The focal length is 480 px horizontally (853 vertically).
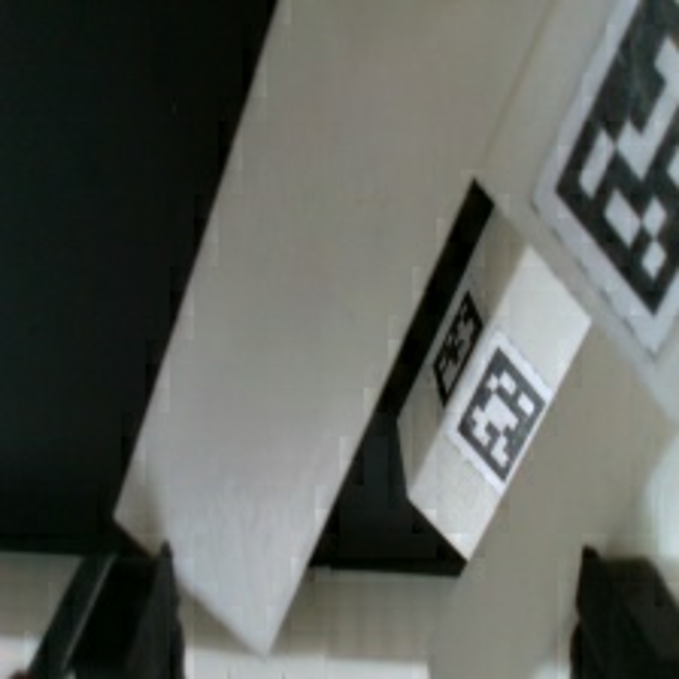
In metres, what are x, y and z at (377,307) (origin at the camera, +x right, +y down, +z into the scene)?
(0.006, -0.002, 0.081)

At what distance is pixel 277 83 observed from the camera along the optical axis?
7.5 cm

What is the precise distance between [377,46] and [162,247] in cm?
12.6

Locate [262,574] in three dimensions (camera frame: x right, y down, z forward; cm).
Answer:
(-1.6, 2.6, 9.1)

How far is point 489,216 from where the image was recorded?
0.175 metres

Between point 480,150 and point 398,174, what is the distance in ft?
0.042

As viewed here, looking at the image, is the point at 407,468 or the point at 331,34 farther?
the point at 407,468

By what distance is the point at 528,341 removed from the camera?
0.538 ft

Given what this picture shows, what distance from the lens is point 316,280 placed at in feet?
0.264

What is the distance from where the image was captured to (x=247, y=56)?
163mm

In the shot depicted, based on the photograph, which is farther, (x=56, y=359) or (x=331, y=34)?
(x=56, y=359)

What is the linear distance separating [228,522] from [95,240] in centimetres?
11.8

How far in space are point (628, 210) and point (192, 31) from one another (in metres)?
0.137

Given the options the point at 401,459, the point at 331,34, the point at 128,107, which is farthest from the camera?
the point at 401,459

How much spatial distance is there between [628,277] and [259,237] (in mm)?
60

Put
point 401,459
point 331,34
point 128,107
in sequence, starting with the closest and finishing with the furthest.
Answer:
point 331,34, point 128,107, point 401,459

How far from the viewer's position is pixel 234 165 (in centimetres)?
7.8

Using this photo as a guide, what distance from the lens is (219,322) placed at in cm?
8.3

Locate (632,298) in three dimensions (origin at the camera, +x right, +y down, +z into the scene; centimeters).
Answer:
(4.7, -0.3, 7.8)

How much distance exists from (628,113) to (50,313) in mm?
191

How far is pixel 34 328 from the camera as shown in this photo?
0.184m

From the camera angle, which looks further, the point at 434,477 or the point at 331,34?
the point at 434,477

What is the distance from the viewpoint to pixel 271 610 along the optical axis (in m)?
0.093
